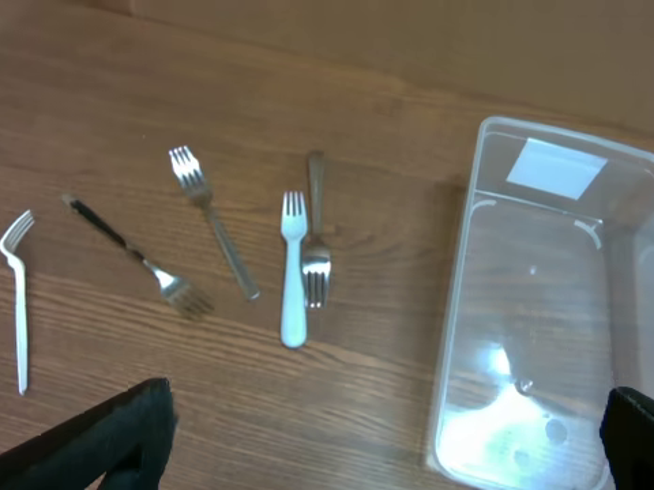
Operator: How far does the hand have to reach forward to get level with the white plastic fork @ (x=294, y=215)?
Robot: 0.344 meters
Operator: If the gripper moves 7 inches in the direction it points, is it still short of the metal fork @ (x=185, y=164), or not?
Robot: Yes
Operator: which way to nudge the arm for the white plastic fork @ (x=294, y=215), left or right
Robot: Left
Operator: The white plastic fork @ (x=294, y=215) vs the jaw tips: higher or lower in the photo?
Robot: Higher
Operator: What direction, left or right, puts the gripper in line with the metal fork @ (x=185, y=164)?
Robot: Left
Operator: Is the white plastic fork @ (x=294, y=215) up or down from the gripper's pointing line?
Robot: Down
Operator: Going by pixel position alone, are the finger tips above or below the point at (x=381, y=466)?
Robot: Above
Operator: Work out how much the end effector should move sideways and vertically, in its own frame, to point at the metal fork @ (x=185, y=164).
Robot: Left 0.212 meters, down 0.052 meters
